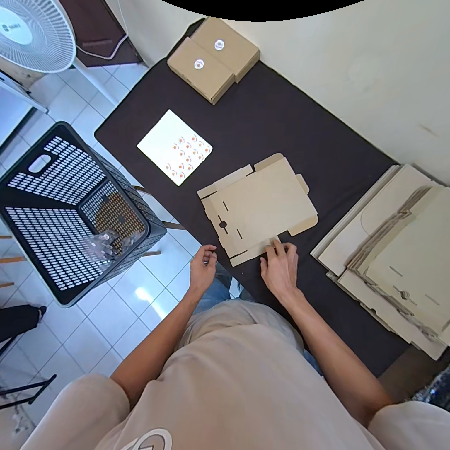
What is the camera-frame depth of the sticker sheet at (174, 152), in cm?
62.1
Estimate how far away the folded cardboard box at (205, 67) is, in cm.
60.2
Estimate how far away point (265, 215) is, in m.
0.56
